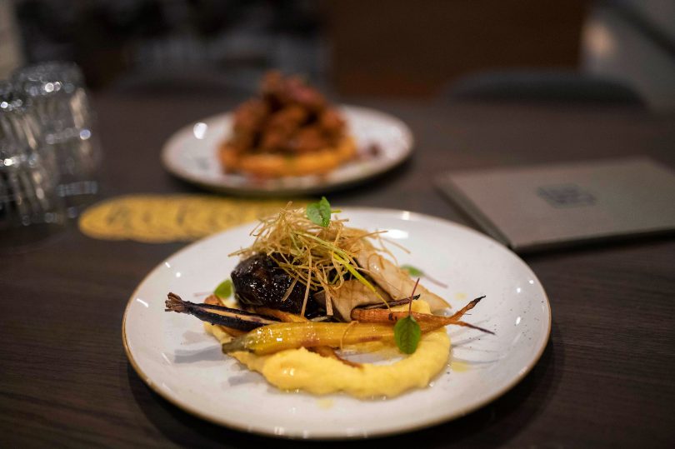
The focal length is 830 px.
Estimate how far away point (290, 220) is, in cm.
56.5
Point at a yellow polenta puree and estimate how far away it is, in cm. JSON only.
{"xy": [348, 376], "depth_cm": 46.1}
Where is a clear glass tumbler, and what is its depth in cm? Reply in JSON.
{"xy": [64, 127], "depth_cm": 77.5}
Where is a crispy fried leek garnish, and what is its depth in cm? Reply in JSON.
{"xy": [310, 251], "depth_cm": 54.1}
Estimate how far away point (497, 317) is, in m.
0.517
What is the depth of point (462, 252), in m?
0.598
